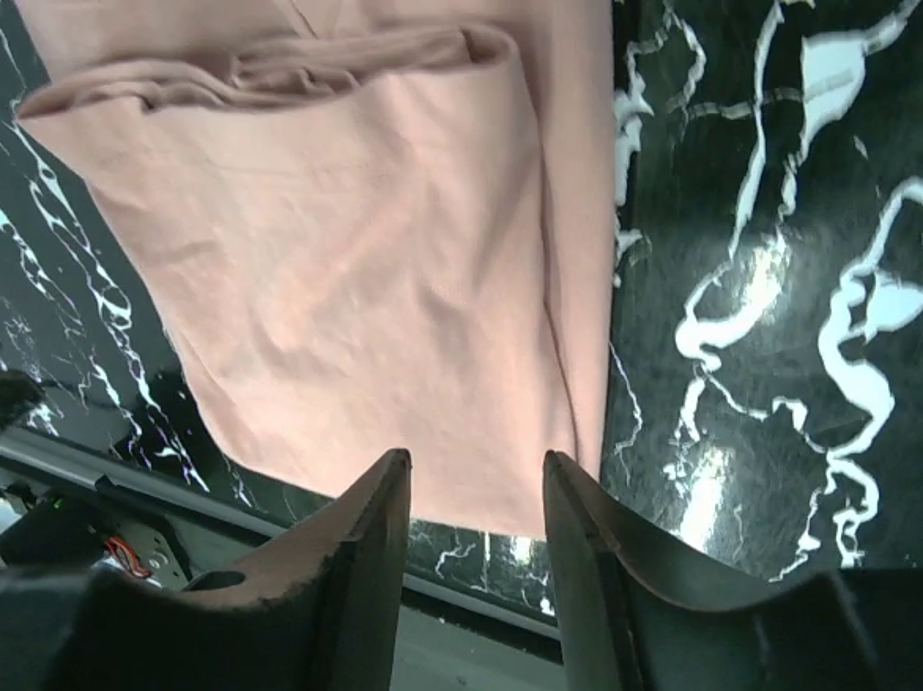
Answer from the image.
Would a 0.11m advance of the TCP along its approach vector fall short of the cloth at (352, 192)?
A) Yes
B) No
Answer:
B
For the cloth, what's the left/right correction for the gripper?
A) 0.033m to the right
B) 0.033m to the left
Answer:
B
